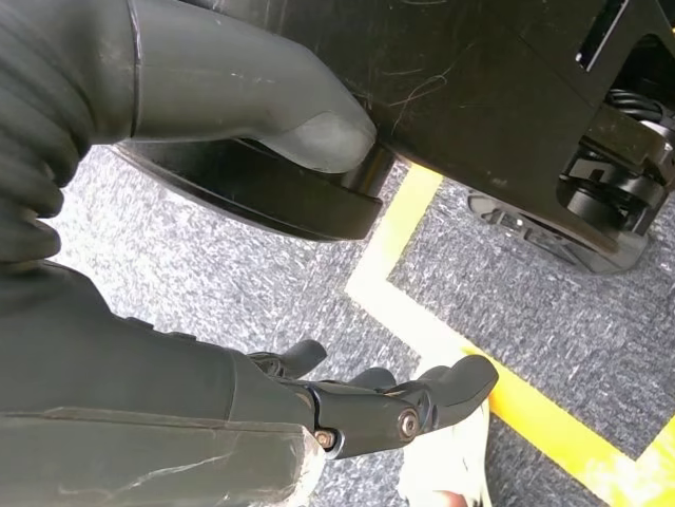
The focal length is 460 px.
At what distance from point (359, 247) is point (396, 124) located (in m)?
0.68

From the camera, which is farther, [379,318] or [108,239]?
[108,239]

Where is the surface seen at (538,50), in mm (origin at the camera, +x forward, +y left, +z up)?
(147, -67, 68)

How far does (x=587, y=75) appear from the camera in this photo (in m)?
0.16

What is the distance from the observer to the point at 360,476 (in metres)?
0.74

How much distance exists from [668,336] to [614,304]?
0.224 ft

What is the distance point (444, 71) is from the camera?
0.14m

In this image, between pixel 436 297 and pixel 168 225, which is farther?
pixel 168 225

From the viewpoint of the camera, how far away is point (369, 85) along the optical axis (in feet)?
0.43

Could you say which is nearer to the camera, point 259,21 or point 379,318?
point 259,21

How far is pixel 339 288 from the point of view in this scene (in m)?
0.83

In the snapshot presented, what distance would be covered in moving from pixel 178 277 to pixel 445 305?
0.71 meters

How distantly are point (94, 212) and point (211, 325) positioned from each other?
692mm

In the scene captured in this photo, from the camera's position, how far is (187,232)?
114.3 centimetres

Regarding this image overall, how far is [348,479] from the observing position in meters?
0.75

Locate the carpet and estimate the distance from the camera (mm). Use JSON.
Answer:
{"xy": [664, 318], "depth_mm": 516}

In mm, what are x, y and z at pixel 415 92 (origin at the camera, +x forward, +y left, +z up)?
(136, -24, 48)

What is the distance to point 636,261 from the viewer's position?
0.54m
